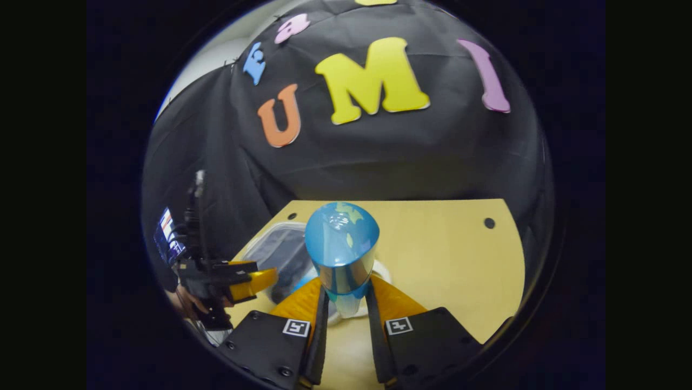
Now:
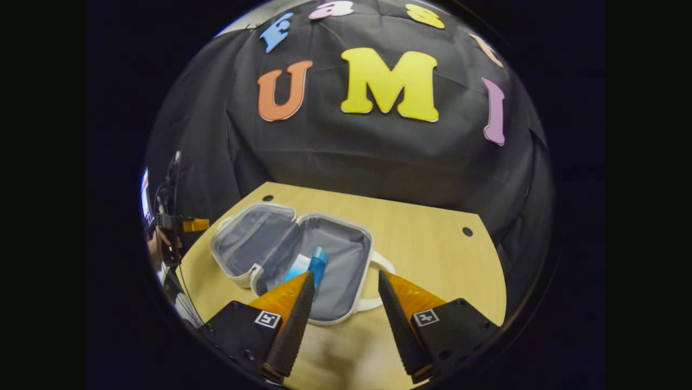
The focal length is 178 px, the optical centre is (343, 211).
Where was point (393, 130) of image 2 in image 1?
[387, 129]
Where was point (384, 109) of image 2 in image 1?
[371, 111]
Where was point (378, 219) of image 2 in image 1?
[390, 223]
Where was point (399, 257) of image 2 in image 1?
[409, 261]
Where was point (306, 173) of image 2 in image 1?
[323, 187]
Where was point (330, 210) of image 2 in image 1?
hidden
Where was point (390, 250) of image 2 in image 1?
[397, 256]
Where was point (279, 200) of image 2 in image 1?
[301, 217]
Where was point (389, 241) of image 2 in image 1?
[400, 246]
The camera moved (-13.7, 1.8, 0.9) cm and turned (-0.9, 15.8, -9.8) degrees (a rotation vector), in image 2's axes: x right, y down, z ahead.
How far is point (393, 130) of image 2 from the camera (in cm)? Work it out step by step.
Match in image 1: (387, 129)
Lens distortion: too large to triangulate
Estimated depth ≈ 59.7 cm
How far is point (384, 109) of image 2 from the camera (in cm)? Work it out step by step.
Match in image 1: (371, 111)
Lens distortion: too large to triangulate
Estimated depth ≈ 55.7 cm
